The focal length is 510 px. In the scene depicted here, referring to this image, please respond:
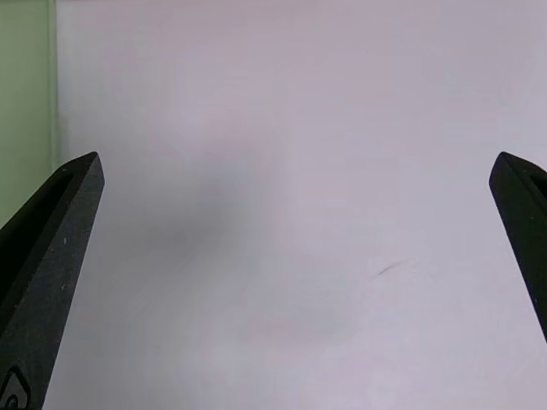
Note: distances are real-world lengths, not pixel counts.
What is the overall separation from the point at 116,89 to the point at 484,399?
0.305 meters

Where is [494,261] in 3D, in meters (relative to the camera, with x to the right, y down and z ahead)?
(0.142, 0.036, 0.335)

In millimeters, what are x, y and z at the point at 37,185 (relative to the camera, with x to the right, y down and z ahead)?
(-151, -12, 316)

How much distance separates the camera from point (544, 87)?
37.1 centimetres

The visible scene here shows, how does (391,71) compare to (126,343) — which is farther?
(391,71)

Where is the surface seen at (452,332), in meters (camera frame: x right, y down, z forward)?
(0.110, 0.079, 0.321)

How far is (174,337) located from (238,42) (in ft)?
0.670

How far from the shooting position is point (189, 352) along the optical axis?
30.4 cm

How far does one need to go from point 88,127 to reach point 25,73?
0.059 metres

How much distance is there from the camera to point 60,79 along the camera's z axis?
1.104 feet

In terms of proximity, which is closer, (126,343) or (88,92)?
(126,343)

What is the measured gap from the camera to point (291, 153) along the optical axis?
0.340m

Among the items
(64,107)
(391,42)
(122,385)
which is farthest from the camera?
(391,42)

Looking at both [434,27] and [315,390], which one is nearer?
[315,390]

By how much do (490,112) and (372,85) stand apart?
85 mm

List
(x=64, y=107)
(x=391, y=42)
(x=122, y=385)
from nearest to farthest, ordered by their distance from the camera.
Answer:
1. (x=122, y=385)
2. (x=64, y=107)
3. (x=391, y=42)

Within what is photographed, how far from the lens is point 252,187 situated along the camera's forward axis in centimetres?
33.2

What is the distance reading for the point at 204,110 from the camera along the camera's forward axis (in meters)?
0.342

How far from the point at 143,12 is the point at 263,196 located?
0.159 metres

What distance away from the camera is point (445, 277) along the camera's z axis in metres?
0.330

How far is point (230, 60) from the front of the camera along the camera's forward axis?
353 mm

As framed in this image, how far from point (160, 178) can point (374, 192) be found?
14.1 centimetres

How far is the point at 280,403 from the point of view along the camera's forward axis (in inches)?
11.91
